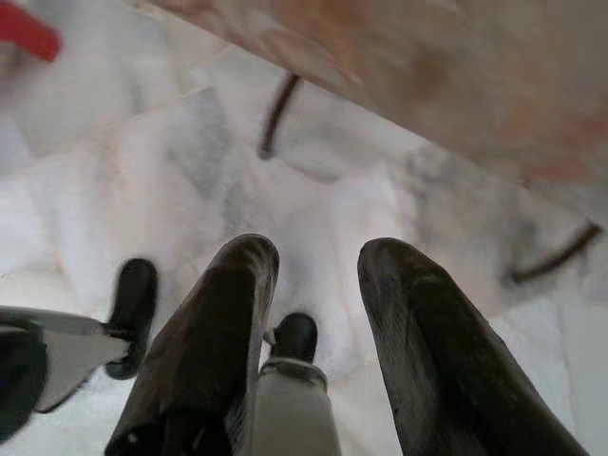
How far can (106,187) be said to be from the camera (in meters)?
0.671

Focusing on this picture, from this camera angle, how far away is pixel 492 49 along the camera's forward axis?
0.803ft

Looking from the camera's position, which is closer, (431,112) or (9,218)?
(431,112)

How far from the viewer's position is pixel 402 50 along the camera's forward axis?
0.287 meters

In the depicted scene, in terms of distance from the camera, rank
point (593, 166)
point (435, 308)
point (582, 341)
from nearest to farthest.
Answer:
point (435, 308)
point (593, 166)
point (582, 341)

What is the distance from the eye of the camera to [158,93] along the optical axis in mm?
678

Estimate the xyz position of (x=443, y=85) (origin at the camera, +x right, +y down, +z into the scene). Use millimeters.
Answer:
(111, -112, 303)

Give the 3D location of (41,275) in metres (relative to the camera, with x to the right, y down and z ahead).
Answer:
(-0.462, 0.088, 0.665)

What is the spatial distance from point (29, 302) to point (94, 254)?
140mm

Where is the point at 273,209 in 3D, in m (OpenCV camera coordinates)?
(-0.054, -0.028, 0.657)

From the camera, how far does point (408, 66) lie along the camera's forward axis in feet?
0.992

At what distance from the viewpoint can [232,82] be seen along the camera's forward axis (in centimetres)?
67.1

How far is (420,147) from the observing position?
656 millimetres

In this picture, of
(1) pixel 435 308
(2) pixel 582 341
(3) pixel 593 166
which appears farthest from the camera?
(2) pixel 582 341

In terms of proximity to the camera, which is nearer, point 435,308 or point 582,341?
point 435,308

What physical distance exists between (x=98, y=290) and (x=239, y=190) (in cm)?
30.1

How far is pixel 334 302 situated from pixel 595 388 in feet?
1.479

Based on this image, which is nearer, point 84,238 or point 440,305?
point 440,305

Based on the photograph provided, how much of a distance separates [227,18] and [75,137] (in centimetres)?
46.1

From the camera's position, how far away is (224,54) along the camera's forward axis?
0.674m

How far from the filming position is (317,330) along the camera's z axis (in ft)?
2.109

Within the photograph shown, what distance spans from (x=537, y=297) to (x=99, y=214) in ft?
2.524

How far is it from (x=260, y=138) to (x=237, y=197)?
0.362 ft
